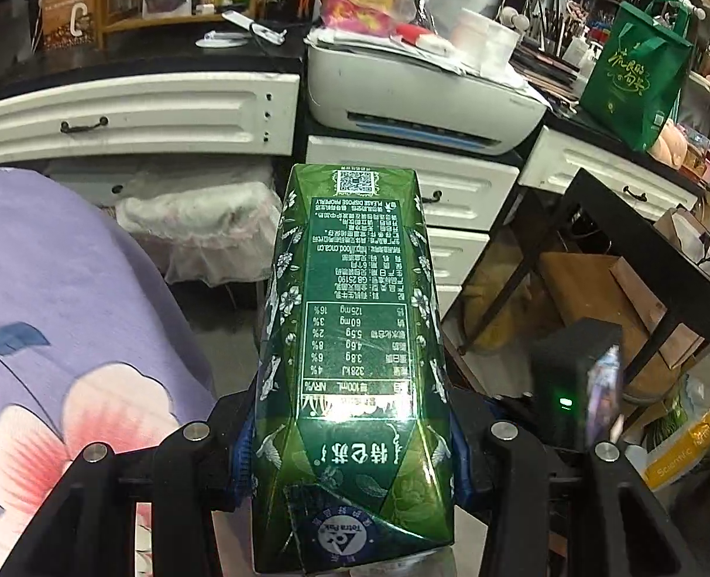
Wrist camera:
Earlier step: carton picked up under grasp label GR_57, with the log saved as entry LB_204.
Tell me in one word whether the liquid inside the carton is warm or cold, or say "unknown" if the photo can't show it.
Unknown
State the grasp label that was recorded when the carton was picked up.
The recorded grasp label was GR_57.
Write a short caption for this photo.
Gripper holding a green carton indoors
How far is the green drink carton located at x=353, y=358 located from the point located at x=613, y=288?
89 cm
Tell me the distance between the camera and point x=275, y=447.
7 cm
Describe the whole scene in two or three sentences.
A gripper holds a green carton with white printed text, seen upside down, in the middle of a cluttered room. Behind it are white drawers with dark handles under a dark countertop, with a white printer and a green bag among the items. A purple fabric with large pink and white flowers covers the left side.
